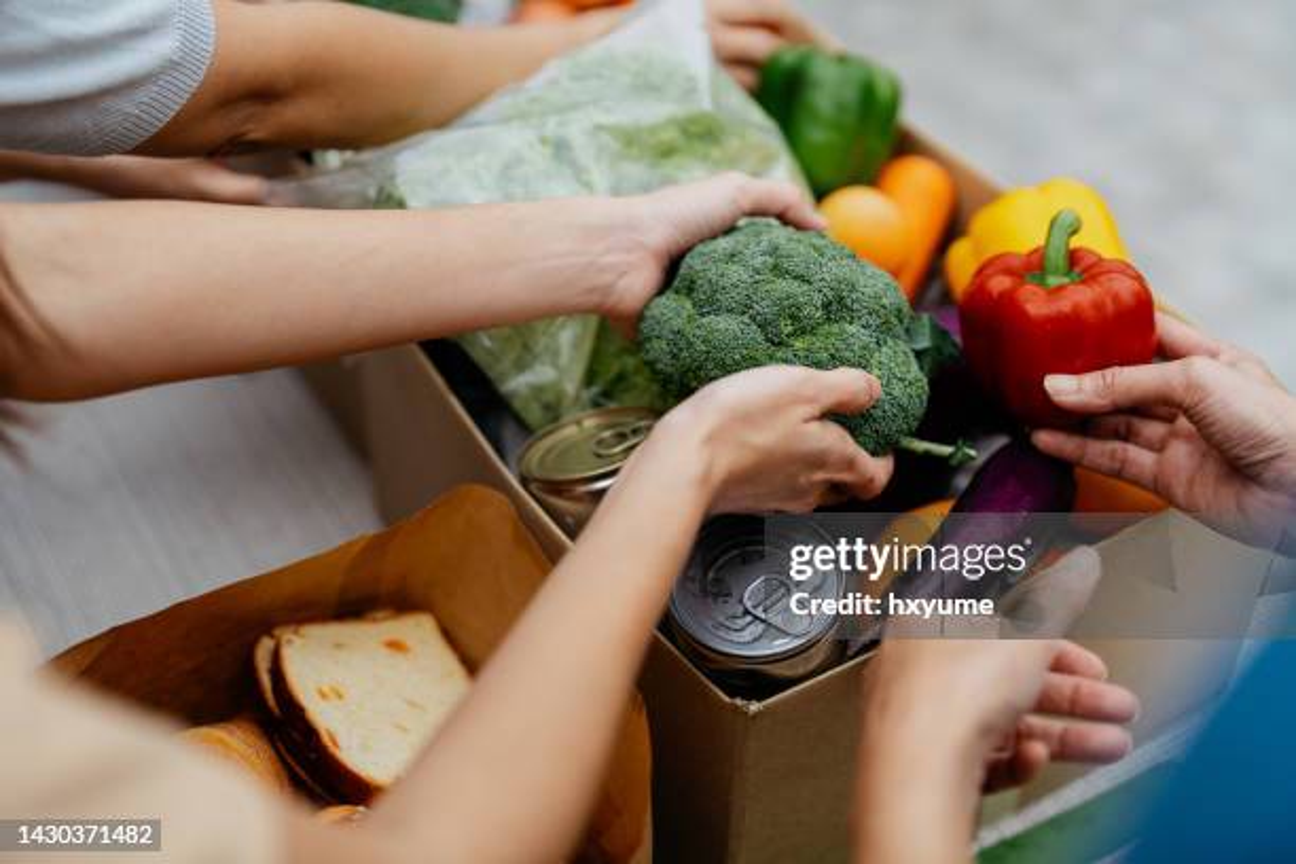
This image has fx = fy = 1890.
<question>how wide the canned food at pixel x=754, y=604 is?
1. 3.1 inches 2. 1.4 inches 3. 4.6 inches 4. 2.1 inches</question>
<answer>1.</answer>
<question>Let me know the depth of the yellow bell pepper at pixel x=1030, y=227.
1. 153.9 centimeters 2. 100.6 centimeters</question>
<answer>2.</answer>
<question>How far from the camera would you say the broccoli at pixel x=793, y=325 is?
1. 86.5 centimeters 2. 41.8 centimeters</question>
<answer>1.</answer>
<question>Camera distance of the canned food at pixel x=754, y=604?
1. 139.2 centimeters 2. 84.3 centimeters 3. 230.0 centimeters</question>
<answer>2.</answer>
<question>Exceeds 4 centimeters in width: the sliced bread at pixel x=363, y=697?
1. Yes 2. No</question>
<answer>1.</answer>
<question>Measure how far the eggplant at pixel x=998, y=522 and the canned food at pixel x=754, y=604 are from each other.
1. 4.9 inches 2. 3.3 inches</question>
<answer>1.</answer>
